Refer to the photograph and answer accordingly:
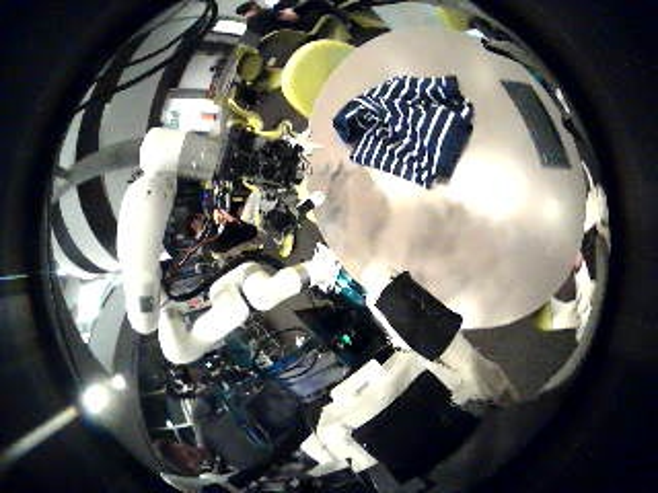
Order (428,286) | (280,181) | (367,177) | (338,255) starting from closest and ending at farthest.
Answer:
(280,181), (428,286), (367,177), (338,255)

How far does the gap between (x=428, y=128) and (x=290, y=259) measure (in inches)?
80.12

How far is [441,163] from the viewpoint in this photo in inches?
8.65

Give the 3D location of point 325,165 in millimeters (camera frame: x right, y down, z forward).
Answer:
(7, -252, 475)

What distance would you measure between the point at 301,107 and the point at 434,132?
0.598m

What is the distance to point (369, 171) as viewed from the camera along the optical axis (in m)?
0.379

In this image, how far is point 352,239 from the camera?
453 millimetres

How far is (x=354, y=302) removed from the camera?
0.559 meters

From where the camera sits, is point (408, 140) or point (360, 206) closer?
point (408, 140)

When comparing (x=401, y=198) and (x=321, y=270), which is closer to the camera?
(x=401, y=198)

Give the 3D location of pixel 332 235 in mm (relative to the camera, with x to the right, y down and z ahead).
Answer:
(28, -24, 506)

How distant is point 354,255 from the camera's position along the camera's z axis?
18.00 inches

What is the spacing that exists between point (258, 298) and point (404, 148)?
52.6cm

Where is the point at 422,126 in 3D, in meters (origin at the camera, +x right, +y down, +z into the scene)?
(0.193, -0.227, 0.223)

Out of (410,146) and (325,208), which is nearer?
(410,146)

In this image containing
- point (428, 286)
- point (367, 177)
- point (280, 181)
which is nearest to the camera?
point (280, 181)

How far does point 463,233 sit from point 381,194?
21.3 cm

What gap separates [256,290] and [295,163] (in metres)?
0.342

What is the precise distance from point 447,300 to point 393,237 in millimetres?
204

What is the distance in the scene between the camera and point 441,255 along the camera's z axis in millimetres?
292

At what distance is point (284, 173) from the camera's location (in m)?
0.247

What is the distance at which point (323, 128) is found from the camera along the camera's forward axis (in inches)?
17.74

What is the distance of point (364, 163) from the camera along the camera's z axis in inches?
14.60
